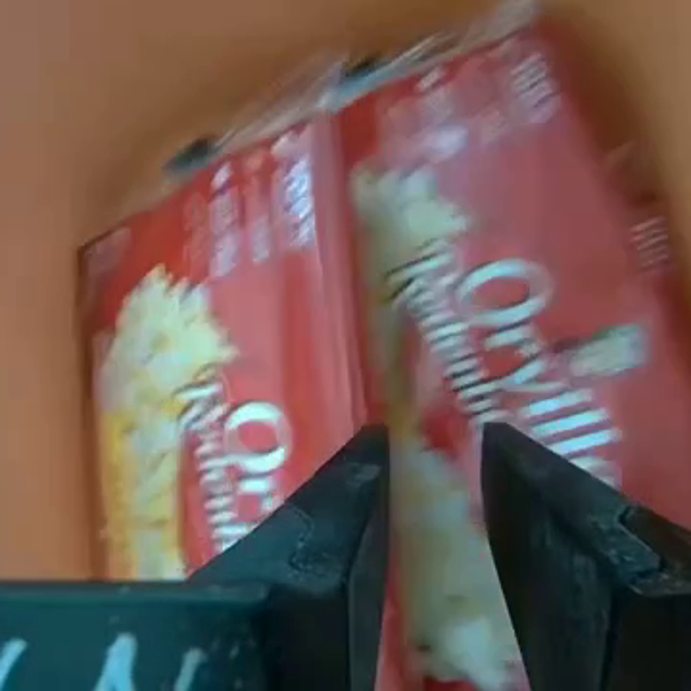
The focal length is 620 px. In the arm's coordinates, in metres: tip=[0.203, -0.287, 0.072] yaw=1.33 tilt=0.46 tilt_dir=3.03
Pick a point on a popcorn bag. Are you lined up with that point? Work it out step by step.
Popcorn bag: pixel (530, 346)
Where the gripper would land: (437, 454)
Gap right in the image ≈ 0.019 m
Gap up in the image ≈ 0.021 m
Image right, in the arm's axes = (cos(yaw), sin(yaw)) = (cos(1.33), sin(1.33)) = (0.238, 0.971)
Image up, in the arm's axes = (-sin(yaw), cos(yaw)) = (-0.971, 0.238)
Move = gap right * image right + gap up * image up = 0.019 * (0.238, 0.971) + 0.021 * (-0.971, 0.238) = (-0.016, 0.023) m
Target = tip + move = (0.203, -0.287) + (-0.016, 0.023) = (0.187, -0.264) m
Length of the move = sqrt((-0.016)^2 + 0.023^2) = 0.028 m
Lined up (within 0.02 m)? 0.028 >= 0.02, so no
